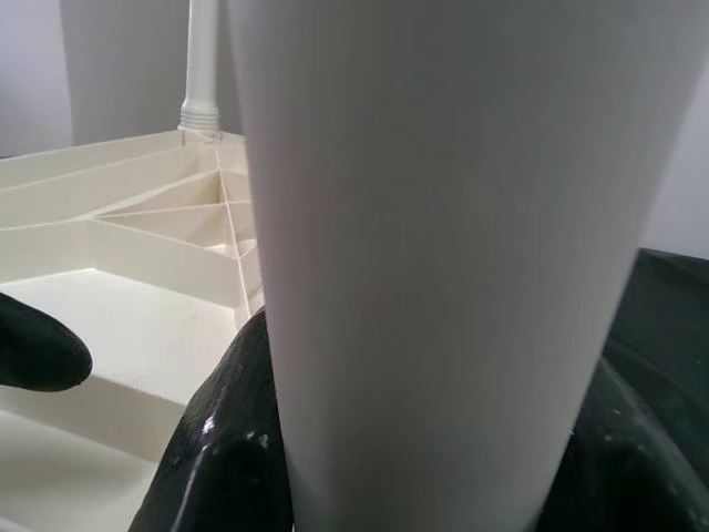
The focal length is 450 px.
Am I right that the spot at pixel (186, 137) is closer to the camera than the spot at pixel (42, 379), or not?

no

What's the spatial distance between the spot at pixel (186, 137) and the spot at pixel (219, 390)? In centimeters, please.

45.3 centimetres

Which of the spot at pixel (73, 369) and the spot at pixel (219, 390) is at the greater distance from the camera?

the spot at pixel (73, 369)

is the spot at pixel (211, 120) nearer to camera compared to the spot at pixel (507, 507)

no

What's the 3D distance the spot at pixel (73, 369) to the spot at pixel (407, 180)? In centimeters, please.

12.5 centimetres

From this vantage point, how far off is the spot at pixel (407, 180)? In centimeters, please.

4.7 centimetres

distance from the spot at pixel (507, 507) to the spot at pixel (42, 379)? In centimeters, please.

12.7 centimetres

